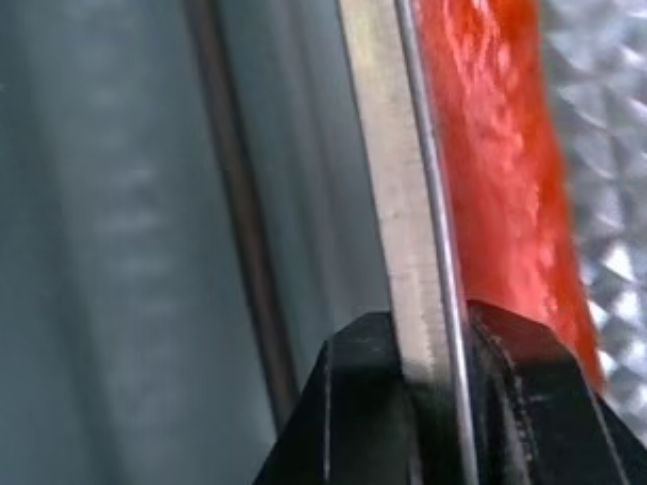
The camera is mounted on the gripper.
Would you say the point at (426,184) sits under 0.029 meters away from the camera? no
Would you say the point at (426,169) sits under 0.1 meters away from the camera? yes
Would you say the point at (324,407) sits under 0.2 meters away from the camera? yes
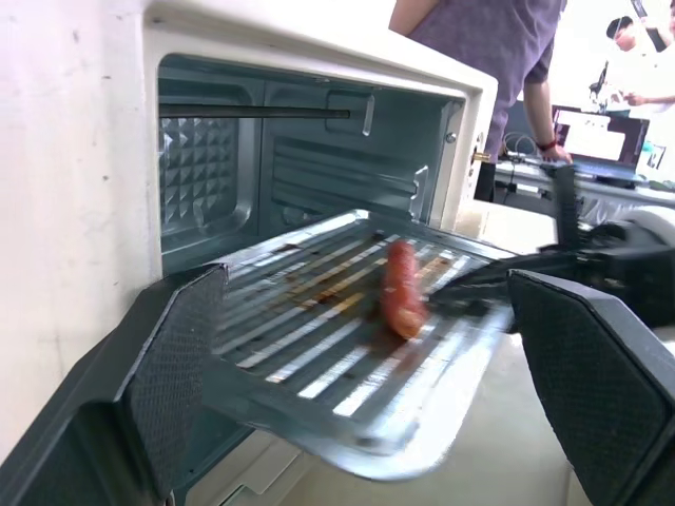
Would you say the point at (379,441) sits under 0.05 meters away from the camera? no
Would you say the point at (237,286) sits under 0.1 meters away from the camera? no
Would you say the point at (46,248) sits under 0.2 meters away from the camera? yes
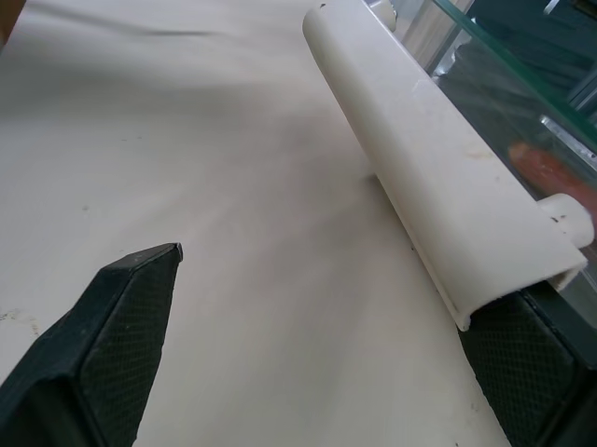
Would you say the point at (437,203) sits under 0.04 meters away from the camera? no
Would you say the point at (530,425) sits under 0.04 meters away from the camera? no
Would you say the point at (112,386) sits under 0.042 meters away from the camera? no
